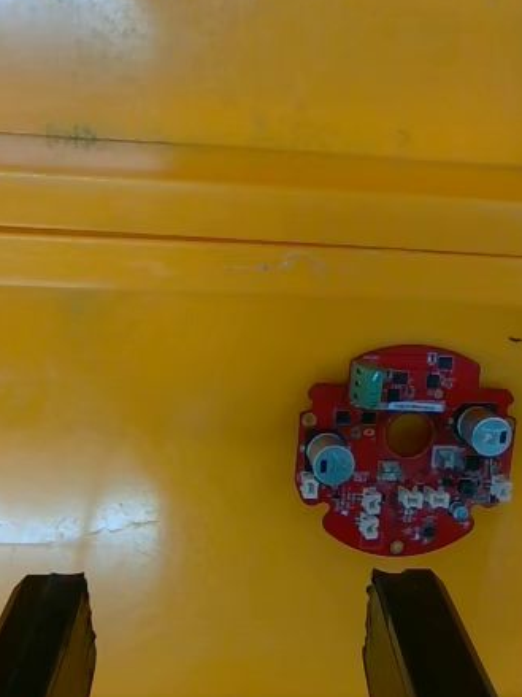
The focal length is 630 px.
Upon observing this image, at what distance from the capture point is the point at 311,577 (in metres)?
0.294

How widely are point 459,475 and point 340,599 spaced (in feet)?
0.278

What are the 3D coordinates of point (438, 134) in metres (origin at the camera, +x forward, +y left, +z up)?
(0.224, -0.065, 0.078)

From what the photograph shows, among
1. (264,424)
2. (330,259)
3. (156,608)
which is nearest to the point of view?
(330,259)

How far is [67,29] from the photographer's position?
200mm

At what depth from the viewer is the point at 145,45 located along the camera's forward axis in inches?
8.03

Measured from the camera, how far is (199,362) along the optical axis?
0.249 meters

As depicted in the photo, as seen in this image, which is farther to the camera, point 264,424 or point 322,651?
point 322,651

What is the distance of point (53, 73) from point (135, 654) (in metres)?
0.259

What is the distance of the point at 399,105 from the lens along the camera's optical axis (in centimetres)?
21.9

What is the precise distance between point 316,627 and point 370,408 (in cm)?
11.9

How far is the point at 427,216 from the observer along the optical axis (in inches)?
6.66

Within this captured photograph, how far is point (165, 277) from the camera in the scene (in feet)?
0.557

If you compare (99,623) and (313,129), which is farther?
(99,623)

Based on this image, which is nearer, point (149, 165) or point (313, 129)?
point (149, 165)

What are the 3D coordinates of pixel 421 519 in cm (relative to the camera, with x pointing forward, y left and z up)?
(27.0, -6.7, -7.1)

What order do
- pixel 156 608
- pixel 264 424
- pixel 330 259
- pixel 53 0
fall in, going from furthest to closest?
1. pixel 156 608
2. pixel 264 424
3. pixel 53 0
4. pixel 330 259

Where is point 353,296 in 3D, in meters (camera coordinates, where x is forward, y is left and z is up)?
(0.176, -0.026, 0.015)

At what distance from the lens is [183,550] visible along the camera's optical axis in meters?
0.283

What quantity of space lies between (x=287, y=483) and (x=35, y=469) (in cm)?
10.7

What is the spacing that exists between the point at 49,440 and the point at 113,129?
0.128 metres

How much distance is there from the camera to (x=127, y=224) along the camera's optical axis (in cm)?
16.3
